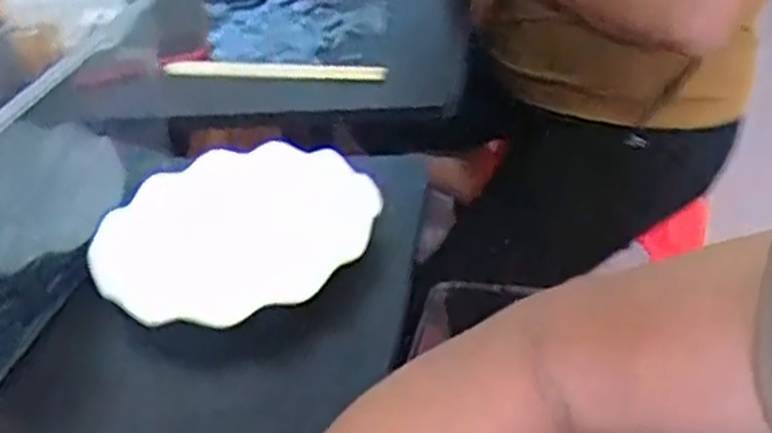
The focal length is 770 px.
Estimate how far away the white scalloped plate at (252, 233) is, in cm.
54.1
